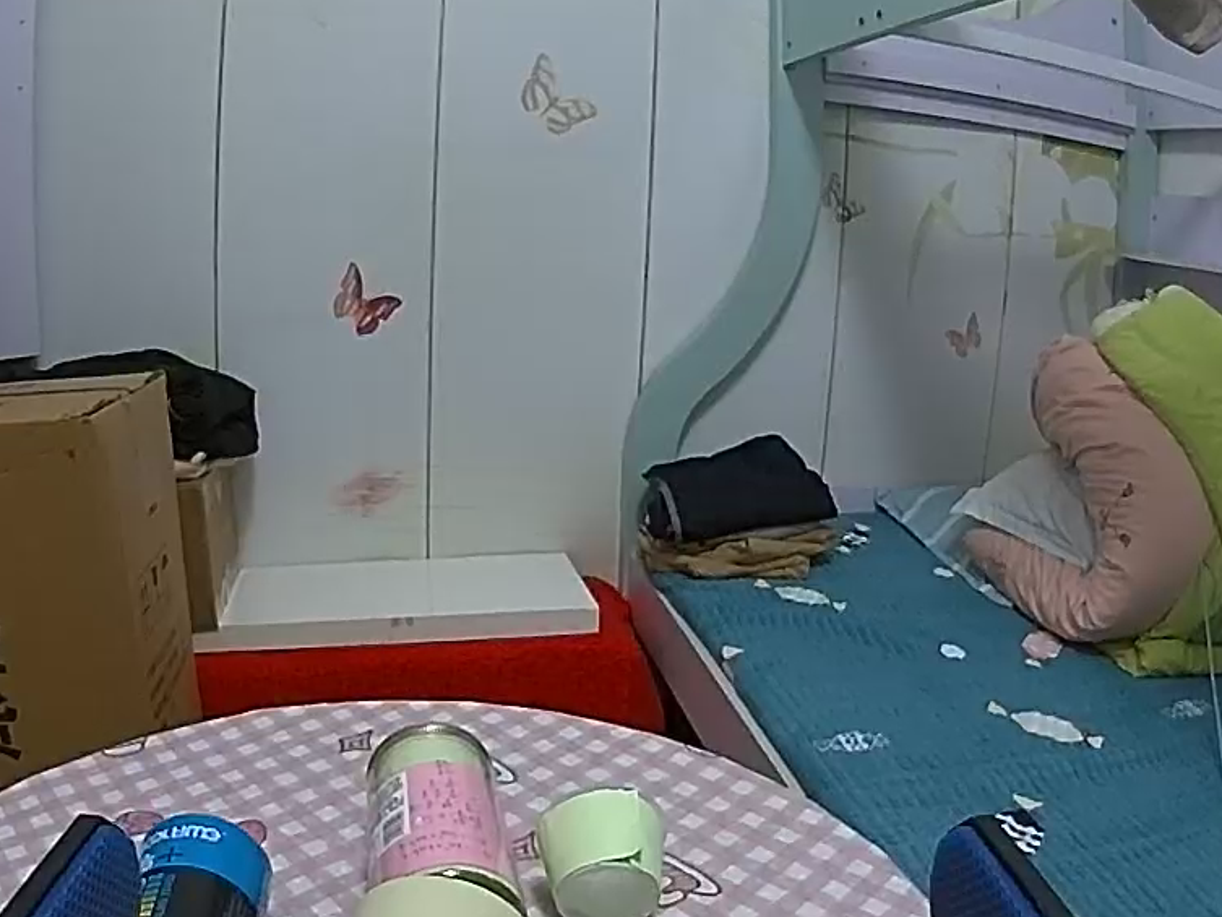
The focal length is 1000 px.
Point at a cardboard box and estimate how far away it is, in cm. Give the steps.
Position in the image: (205, 490)
Edge pixels: (208, 461), (208, 630)
Size in pixels = 630 − 461 = 169 px
True size ≈ 28.0 cm
Depth = focal length × true size / size in pixels = 1000 × 28.0 / 169 = 165.7 cm
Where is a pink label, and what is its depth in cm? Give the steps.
Position in the image: (438, 805)
Edge pixels: (374, 822), (499, 816)
Size in pixels = √((499 − 374)² + (822 − 816)²) = 125 px
True size ≈ 5.8 cm
Depth = focal length × true size / size in pixels = 1000 × 5.8 / 125 = 46.4 cm
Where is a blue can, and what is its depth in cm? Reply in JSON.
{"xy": [205, 878], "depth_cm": 39.1}
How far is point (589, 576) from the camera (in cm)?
201.9
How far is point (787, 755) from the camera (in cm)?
119.5
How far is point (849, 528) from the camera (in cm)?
198.3
